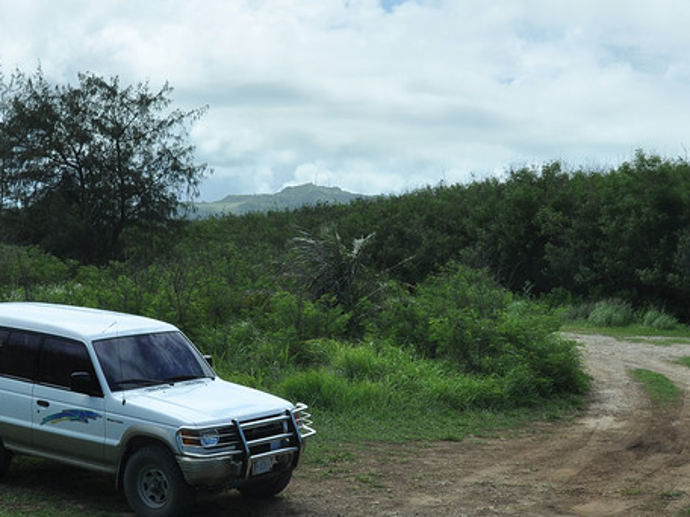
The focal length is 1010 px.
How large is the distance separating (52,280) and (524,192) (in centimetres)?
1925

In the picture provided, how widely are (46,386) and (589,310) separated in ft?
89.1

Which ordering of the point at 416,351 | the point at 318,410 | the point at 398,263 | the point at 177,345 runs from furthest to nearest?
the point at 398,263, the point at 416,351, the point at 318,410, the point at 177,345

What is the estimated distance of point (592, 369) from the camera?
2165 cm

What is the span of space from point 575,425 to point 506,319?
145 inches

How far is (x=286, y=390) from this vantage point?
52.0 ft

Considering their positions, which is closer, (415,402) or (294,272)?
(415,402)

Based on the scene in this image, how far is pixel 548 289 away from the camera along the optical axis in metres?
38.5

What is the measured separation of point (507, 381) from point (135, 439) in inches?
360

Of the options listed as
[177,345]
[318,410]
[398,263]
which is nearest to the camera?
[177,345]

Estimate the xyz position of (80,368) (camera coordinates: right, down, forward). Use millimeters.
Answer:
(-2648, 1103, 10034)

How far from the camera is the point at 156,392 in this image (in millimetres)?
9956

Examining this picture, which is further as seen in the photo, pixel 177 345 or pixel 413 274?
pixel 413 274

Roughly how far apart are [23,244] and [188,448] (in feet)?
88.1

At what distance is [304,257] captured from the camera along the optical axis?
22390 millimetres

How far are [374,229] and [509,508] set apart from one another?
3000 centimetres

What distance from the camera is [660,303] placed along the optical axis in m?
34.9

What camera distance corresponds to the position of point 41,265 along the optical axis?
27.9 meters

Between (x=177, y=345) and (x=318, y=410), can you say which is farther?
(x=318, y=410)

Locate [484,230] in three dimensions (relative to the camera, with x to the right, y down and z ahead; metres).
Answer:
(5.34, -1.04, 39.07)

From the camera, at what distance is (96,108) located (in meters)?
35.2

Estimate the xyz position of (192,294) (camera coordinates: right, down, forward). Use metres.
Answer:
(-2.92, 0.69, 19.33)

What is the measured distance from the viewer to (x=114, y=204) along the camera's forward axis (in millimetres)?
35545
